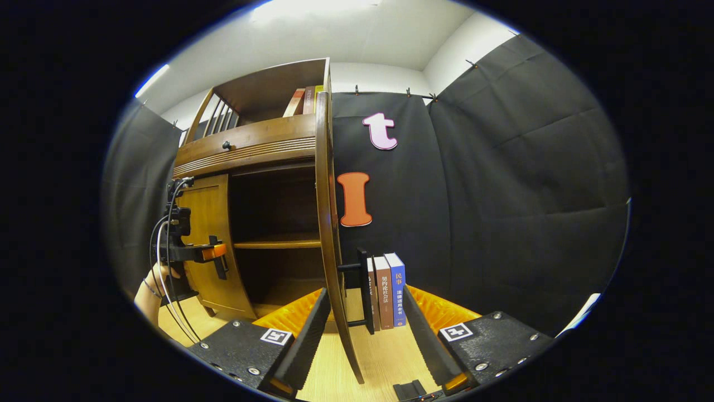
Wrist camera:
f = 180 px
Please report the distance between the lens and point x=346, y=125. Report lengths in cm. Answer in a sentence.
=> From the lens, point x=346, y=125 is about 102.3 cm away.
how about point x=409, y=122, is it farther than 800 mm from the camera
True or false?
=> true
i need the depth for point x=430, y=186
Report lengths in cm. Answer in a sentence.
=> Along the camera's viewing axis, point x=430, y=186 is 100.5 cm out.
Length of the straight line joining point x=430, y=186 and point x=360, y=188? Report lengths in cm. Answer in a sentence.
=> The estimated distance from point x=360, y=188 to point x=430, y=186 is 42.7 cm.
